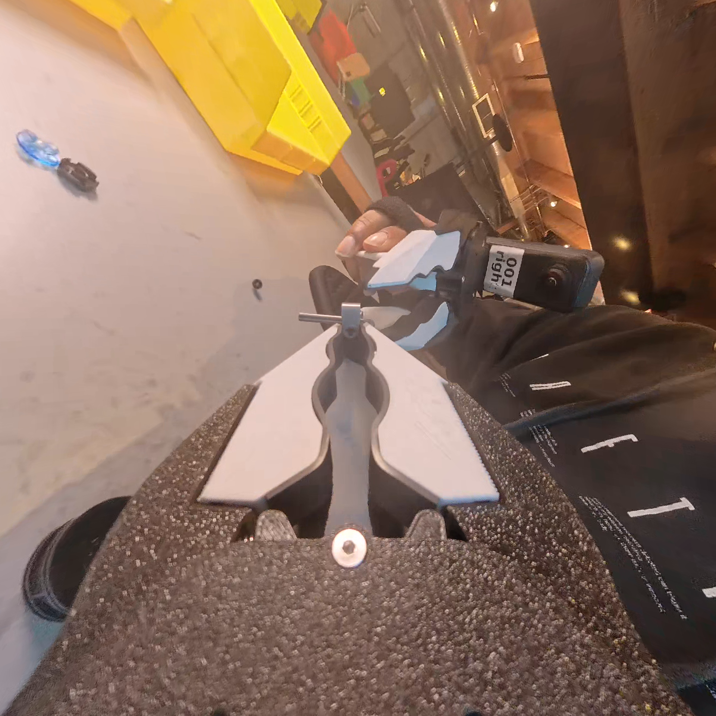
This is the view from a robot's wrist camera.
What's the depth to the surface at (481, 38)? [inches] 176.2 inches
From the camera's viewpoint, is the surface at (393, 204) closer in than the surface at (608, 235)? Return a boolean. true
How far back from the lens is the surface at (44, 553)? [inches] 3.7 inches
Tell me the distance between the camera and the surface at (110, 42). [inches] 9.7 inches
In this picture, how far from the camera is the surface at (621, 232)? [inches] 148.5 inches
How far does the surface at (207, 501) lie from the point of view of this shot? [inches] 2.5 inches
